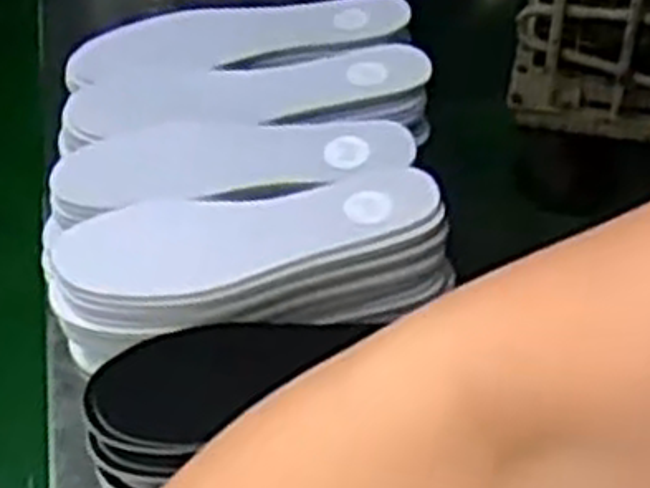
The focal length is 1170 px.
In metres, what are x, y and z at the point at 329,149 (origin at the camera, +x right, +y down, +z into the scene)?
(0.002, -0.056, 0.697)

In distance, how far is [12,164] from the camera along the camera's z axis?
91.4 cm

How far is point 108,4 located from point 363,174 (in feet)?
2.021

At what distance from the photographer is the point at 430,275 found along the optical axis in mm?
656

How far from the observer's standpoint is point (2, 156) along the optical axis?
915 millimetres

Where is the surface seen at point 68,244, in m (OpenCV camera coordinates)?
(-0.141, 0.000, 0.635)

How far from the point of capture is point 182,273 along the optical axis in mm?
609

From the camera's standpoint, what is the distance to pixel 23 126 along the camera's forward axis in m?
0.989

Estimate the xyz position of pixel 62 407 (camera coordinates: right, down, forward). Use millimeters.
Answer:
(-145, 90, 633)

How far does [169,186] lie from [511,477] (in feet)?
1.247

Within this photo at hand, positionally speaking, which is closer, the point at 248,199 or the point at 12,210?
the point at 248,199

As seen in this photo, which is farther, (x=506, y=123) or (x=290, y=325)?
(x=506, y=123)

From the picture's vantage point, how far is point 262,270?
2.022ft

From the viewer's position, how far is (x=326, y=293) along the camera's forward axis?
2.081 feet

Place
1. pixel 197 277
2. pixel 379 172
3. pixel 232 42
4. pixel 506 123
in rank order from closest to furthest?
pixel 197 277
pixel 379 172
pixel 232 42
pixel 506 123

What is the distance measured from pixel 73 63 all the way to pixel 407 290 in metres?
0.316

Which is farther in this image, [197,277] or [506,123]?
[506,123]

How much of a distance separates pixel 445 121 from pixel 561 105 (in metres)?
0.183

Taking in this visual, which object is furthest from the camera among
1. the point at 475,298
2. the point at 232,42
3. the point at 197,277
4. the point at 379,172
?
the point at 232,42

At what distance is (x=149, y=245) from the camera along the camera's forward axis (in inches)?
24.40

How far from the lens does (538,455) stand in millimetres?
312

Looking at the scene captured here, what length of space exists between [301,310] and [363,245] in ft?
0.156

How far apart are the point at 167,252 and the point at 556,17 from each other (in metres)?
1.296
